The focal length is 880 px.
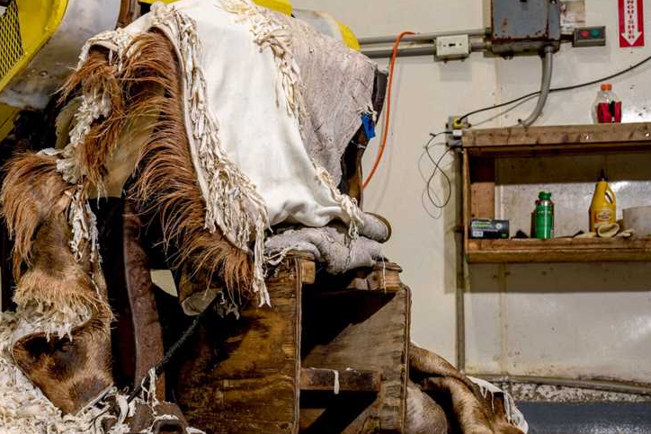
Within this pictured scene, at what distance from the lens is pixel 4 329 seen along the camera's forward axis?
1.97m

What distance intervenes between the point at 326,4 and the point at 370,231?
6.38 ft

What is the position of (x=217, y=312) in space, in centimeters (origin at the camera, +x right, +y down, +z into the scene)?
(-24, 21, 192)

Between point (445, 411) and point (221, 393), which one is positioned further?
point (445, 411)

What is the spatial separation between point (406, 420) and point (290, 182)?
78 cm

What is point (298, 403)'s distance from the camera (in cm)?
186

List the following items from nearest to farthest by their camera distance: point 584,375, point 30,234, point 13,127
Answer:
point 30,234 < point 13,127 < point 584,375

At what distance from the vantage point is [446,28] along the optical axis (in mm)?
3881

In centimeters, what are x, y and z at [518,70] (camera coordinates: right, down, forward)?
(80, -61, 383)

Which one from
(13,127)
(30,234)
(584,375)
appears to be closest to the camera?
(30,234)

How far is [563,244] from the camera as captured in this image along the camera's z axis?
3433mm

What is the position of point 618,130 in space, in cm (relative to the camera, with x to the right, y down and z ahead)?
(110, -32, 349)

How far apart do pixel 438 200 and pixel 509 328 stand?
1.96 feet

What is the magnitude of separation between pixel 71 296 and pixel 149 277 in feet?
0.58

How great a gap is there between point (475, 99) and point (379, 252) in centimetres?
172

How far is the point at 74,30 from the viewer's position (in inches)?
80.3

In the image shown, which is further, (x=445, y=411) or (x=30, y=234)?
(x=445, y=411)

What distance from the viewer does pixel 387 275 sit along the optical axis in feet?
7.38

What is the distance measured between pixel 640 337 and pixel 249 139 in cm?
227

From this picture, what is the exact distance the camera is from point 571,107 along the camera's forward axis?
3.78m

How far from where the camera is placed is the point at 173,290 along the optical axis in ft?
12.4

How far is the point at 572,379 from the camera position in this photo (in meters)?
3.61

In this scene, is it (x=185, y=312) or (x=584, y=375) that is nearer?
(x=185, y=312)
